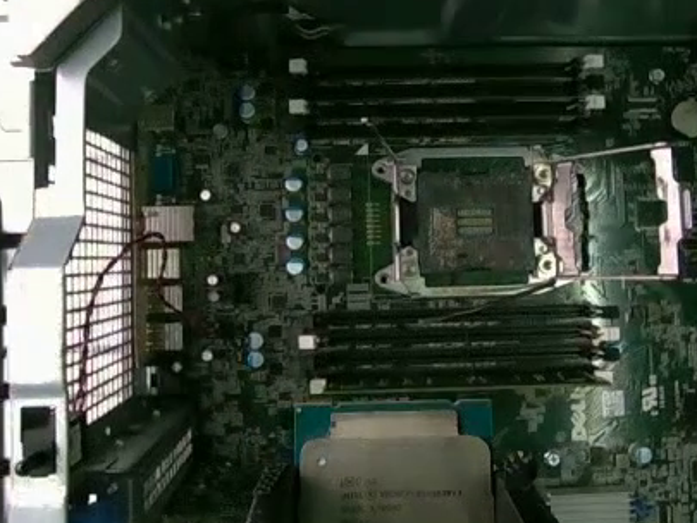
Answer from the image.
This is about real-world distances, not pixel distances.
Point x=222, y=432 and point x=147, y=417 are forty-eight millimetres apart.
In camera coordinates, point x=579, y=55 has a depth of three hundred forty-five millimetres.
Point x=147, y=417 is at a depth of three hundred eleven millimetres.
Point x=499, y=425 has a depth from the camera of three hundred forty-eight millimetres.
